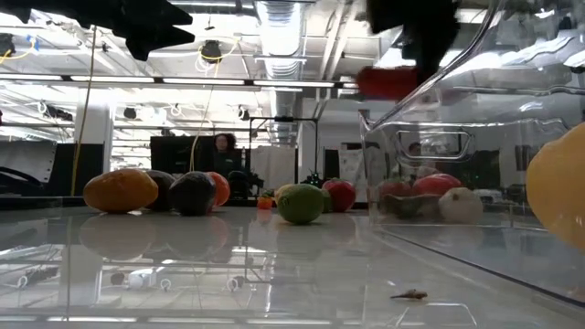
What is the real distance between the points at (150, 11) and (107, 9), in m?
0.06
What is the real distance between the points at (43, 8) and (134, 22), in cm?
12.0
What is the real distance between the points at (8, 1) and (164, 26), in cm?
17.6
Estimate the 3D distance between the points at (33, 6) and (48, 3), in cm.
2.8
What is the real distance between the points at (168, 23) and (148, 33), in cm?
6.7
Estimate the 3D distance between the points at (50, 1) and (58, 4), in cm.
0.8
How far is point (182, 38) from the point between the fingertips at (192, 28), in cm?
2.8
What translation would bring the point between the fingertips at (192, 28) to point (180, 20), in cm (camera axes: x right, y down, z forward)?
-0.5, 0.4, -3.2
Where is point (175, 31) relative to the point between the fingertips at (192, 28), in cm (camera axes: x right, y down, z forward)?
-3.0, -0.3, 1.7
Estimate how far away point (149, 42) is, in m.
0.44
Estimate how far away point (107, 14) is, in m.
0.38
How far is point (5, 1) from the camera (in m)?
0.36
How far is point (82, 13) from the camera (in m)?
0.39
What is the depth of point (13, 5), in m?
0.36
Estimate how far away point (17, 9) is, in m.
0.37
